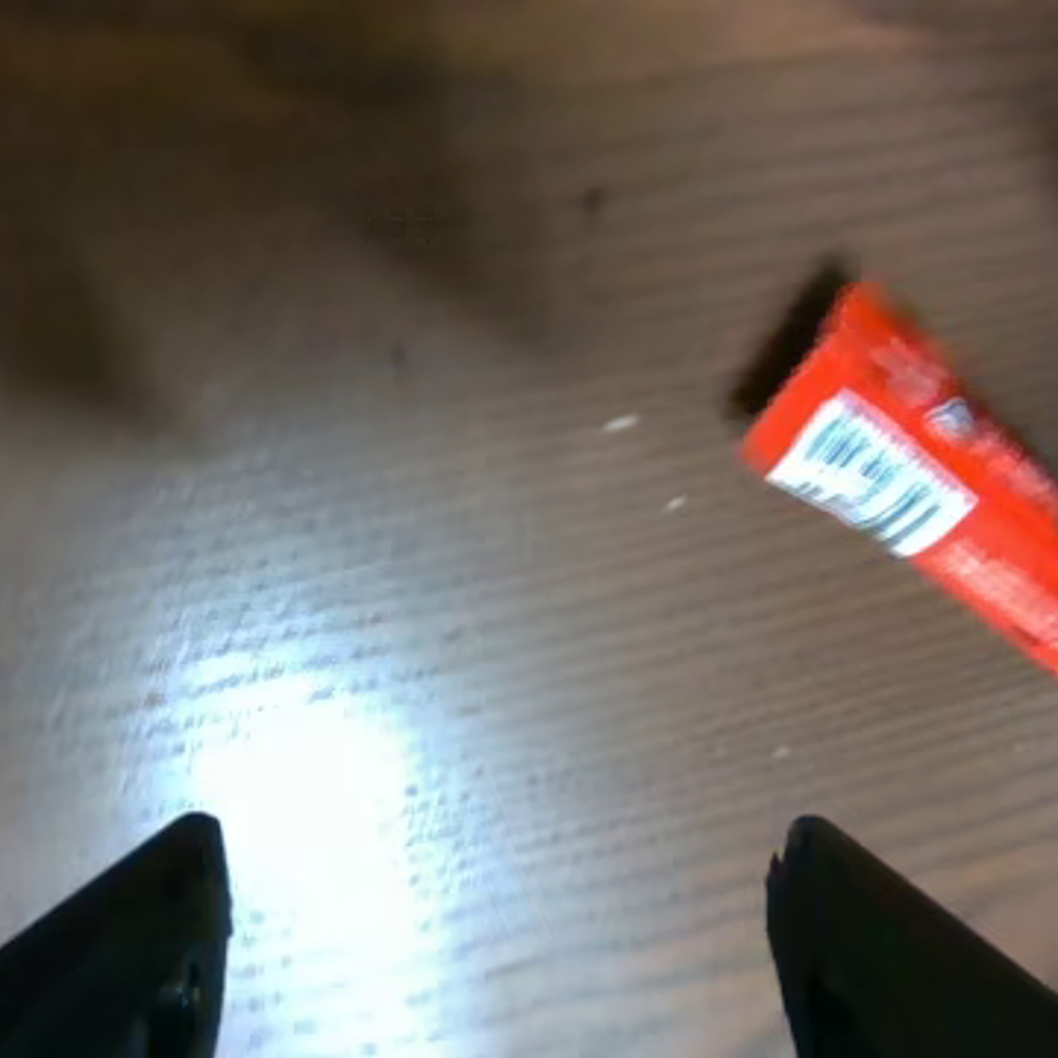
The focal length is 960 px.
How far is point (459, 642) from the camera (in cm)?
16.1
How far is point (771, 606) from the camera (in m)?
0.177
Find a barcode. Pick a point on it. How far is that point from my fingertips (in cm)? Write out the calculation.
Where the fingertips would meet: at (482, 868), depth ≈ 9.5 cm
Barcode: at (853, 468), depth ≈ 15.9 cm
Forward = object depth - fingertip depth = 15.9 - 9.5 = 6.4 cm
Right of the fingertips ≈ 6.1 cm
Down from the fingertips ≈ -4.4 cm
Distance = √(forward² + right² + down²) = √(6.4² + 6.1² + (-4.4)²) = 9.9 cm
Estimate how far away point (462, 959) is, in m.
0.181
